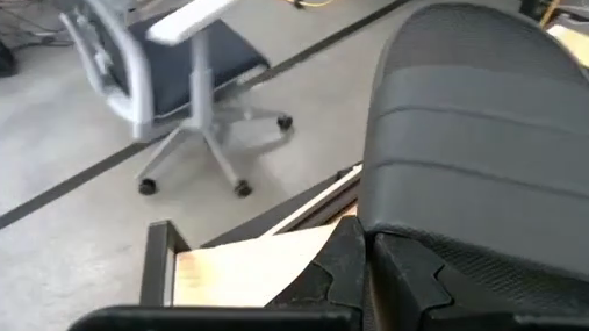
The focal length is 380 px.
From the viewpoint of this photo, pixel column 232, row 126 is 171 cm away.
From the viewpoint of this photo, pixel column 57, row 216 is 148 cm away.
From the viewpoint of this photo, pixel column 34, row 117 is 188 cm away.
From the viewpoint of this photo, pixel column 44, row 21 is 236 cm away.
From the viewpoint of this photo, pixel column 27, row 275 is 133 cm away.
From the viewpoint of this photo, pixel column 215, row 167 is 156 cm away.
